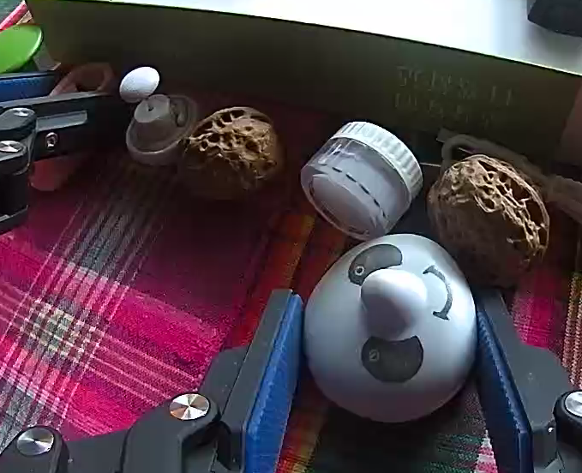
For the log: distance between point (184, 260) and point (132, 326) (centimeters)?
2.4 cm.
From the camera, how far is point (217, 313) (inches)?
5.4 in.
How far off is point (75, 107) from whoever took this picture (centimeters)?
15.0 cm.
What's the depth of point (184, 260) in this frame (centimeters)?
14.7 cm.
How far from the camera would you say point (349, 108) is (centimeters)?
16.1 cm.
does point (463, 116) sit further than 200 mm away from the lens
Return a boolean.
False
